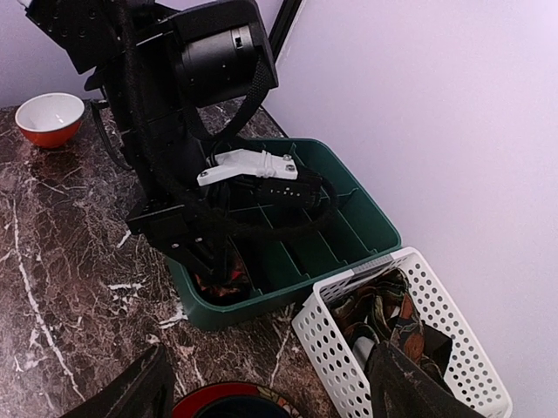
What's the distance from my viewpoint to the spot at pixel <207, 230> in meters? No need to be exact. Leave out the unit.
0.22
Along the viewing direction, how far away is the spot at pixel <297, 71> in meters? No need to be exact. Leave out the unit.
0.63
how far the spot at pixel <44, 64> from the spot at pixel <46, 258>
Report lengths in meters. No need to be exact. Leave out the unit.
0.42
